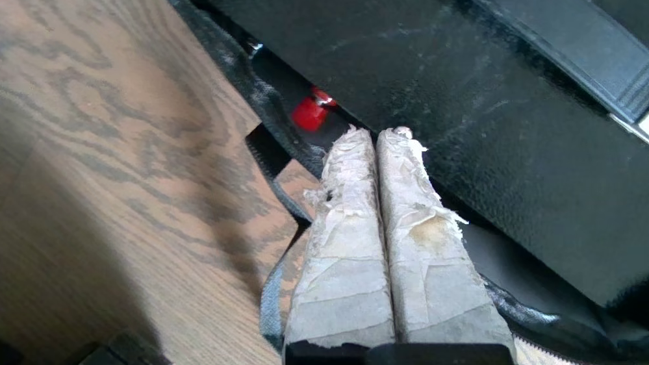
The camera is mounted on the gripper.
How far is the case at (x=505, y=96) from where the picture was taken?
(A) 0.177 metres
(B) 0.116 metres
A
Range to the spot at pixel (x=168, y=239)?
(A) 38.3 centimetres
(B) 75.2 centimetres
A
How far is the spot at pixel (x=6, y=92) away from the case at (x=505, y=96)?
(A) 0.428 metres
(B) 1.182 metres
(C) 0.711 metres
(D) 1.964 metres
A
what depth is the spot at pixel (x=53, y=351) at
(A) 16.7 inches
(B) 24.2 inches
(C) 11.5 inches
A
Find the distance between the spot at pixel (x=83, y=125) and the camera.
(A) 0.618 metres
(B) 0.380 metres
B
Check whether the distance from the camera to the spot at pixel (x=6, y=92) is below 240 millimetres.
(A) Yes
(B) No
B
